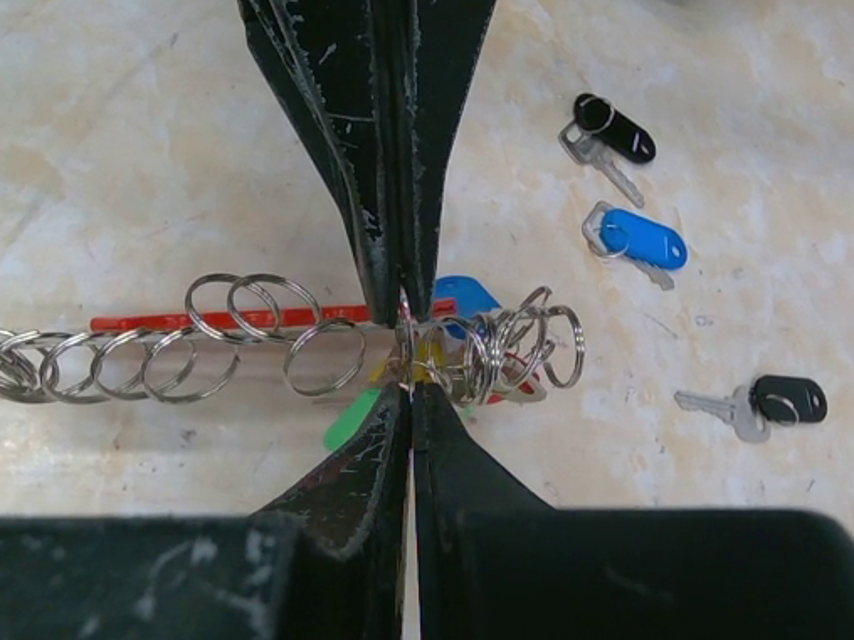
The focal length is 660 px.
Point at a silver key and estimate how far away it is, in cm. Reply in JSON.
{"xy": [585, 148], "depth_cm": 31.2}
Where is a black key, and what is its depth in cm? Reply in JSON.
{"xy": [787, 400], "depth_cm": 29.9}
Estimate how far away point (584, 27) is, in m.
0.336
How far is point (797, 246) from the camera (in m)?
0.349
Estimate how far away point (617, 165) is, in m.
0.317
